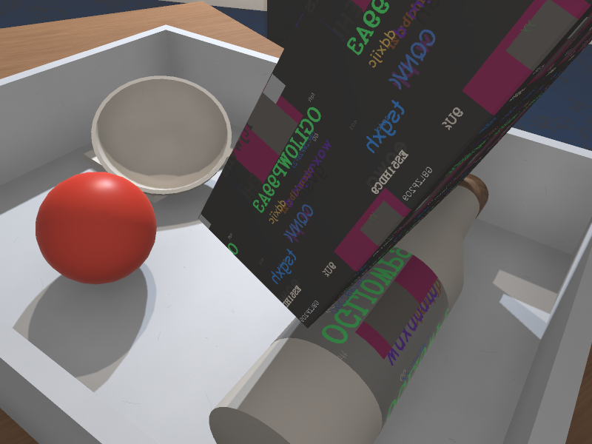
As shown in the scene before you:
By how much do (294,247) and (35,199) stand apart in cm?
28.2

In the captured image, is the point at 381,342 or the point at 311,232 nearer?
the point at 311,232

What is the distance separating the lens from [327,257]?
0.530 feet

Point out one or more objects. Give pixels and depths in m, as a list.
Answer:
- ball [95, 228]: 0.267 m
- bowl [161, 135]: 0.398 m

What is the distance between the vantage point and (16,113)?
0.37 metres

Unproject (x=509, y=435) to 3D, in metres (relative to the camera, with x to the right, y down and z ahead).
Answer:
(0.096, 0.096, 0.225)

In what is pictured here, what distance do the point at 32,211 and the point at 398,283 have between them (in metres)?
0.27

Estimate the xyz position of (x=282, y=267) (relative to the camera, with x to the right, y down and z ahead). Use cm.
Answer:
(-0.5, 1.6, 17.4)

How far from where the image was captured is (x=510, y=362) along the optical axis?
27.4 cm

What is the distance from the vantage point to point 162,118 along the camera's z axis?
0.40 meters

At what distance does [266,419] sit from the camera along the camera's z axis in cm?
17.9

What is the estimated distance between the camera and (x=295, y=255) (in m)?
0.17

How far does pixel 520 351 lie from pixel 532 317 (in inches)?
1.17

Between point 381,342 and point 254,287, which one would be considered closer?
point 381,342

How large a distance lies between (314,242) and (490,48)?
3.02 inches

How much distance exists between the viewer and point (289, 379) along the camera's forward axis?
0.19 meters

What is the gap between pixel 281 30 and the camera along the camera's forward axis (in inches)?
73.09

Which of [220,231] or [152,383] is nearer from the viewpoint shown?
[220,231]
